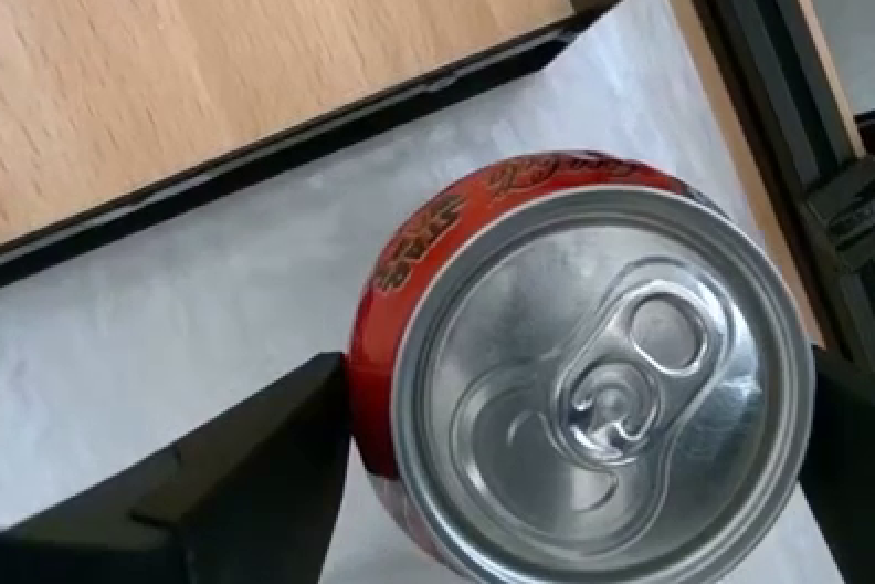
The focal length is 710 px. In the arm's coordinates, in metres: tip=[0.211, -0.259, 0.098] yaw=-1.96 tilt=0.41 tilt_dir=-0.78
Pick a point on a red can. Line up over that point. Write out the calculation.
Red can: pixel (577, 397)
Going straight down, the gripper lands at: (566, 393)
Offset right in the picture ≈ -0.003 m
Offset up in the picture ≈ 0.002 m
Picture right, in the arm's axes = (cos(yaw), sin(yaw)) = (cos(-1.96), sin(-1.96)) = (-0.379, -0.925)
Picture up, in the arm's axes = (-sin(yaw), cos(yaw)) = (0.925, -0.379)
Move = offset right × picture right + offset up × picture up = -0.003 × (-0.379, -0.925) + 0.002 × (0.925, -0.379) = (0.003, 0.002) m
Target = tip + move = (0.211, -0.259) + (0.003, 0.002) = (0.214, -0.257) m
Length of the move = √(0.003² + 0.002²) = 0.004 m
Already lined up (within 0.02 m)? 0.004 < 0.02, so yes
